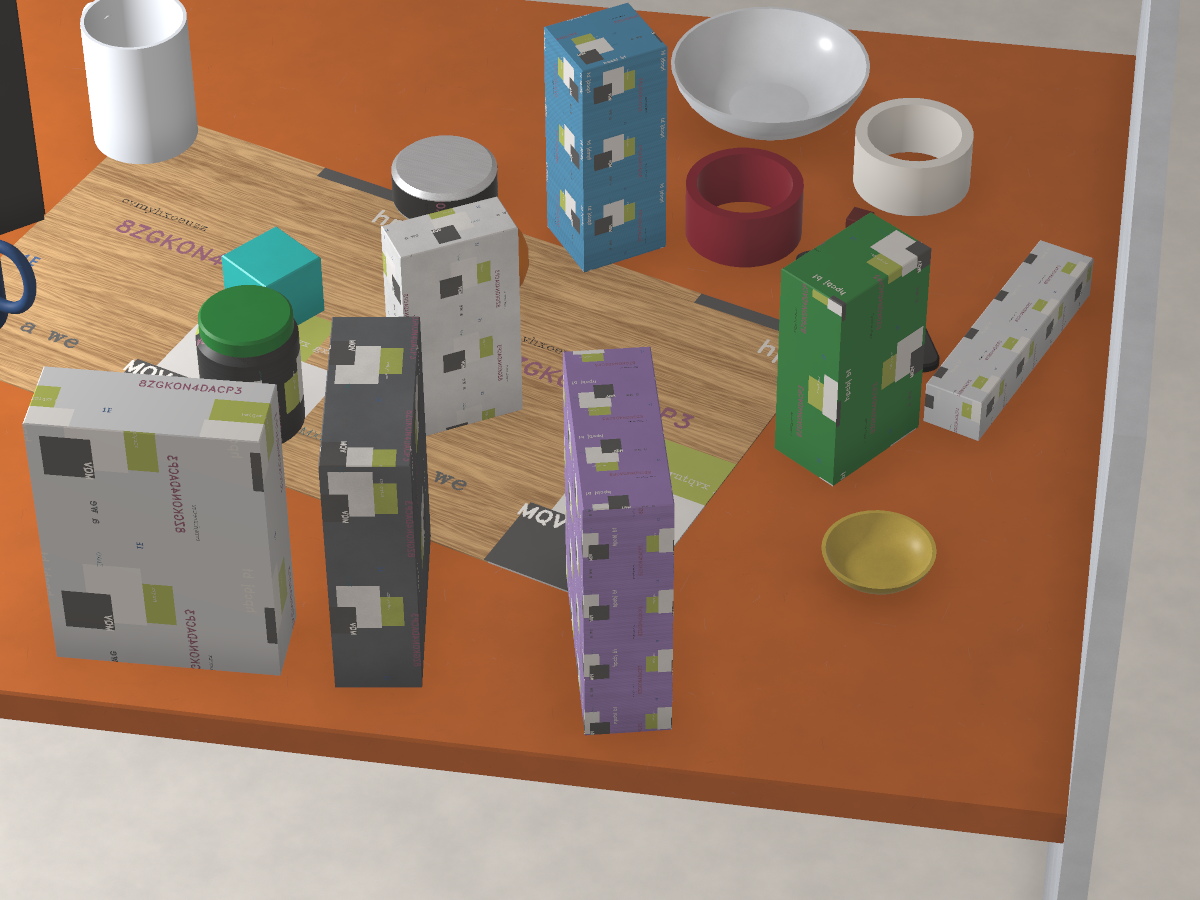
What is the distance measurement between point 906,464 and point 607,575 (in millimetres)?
385

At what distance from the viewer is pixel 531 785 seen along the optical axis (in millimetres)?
3494

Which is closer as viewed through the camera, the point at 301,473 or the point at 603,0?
the point at 301,473

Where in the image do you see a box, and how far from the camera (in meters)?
[606,136], 2.747 meters

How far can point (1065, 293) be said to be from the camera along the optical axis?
9.009 feet

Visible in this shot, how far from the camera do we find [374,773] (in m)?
3.507

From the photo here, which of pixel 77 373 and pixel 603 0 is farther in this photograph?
pixel 603 0

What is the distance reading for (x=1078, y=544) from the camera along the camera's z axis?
8.503ft

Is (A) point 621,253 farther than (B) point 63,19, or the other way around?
(B) point 63,19

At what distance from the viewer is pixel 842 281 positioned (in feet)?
8.349

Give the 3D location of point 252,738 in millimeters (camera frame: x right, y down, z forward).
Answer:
(-239, 199, 2474)

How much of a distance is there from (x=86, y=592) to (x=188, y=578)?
7.6cm

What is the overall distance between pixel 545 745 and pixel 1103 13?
7.390 feet

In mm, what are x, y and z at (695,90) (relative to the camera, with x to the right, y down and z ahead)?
(79, -298, 2978)

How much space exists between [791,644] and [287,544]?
0.359 meters

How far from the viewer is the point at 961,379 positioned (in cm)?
267.1

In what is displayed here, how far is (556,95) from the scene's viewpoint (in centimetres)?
276.0

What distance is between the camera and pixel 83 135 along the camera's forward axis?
2.965 meters
